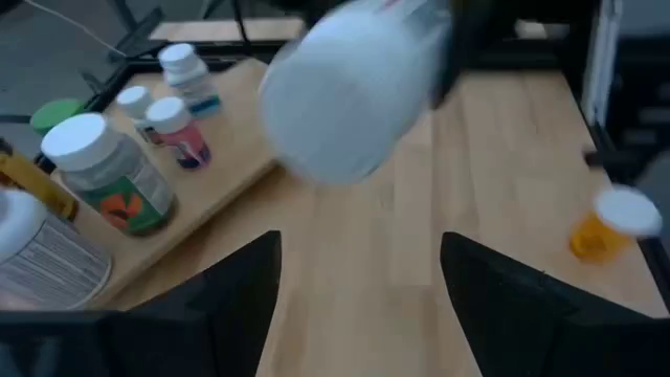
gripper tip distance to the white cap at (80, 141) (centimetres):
25.6
